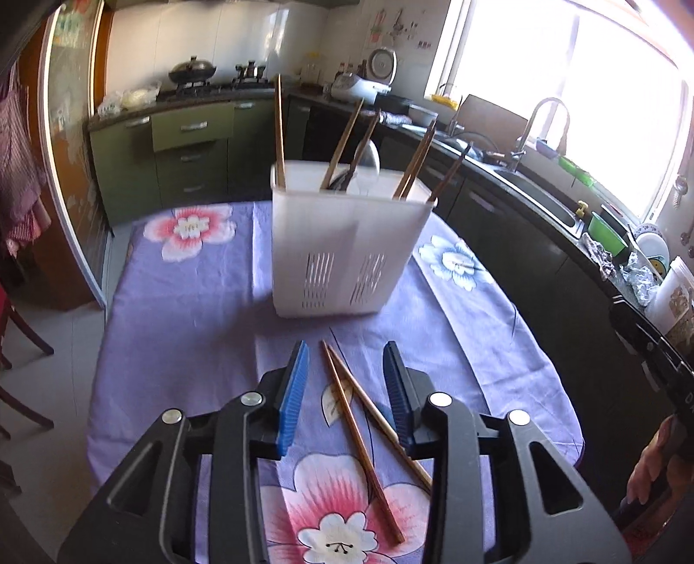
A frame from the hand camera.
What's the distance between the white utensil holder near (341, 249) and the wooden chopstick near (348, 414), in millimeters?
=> Estimated: 152 mm.
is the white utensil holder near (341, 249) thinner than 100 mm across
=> No
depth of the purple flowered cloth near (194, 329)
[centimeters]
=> I'd estimate 26 cm.
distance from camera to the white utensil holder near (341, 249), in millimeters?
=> About 236 mm.
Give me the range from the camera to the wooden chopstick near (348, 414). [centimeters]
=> About 23 cm.
